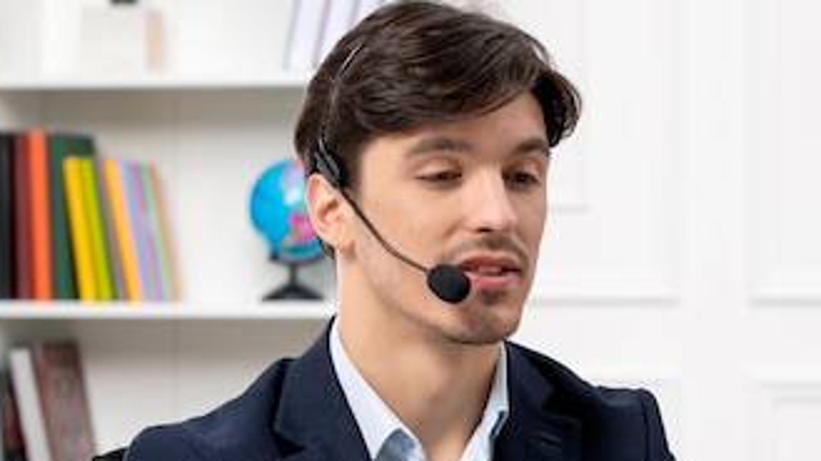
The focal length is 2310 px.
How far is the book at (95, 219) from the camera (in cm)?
372.5
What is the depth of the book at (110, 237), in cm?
373.8
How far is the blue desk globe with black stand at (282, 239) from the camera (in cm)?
370.5
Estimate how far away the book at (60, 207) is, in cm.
371.7
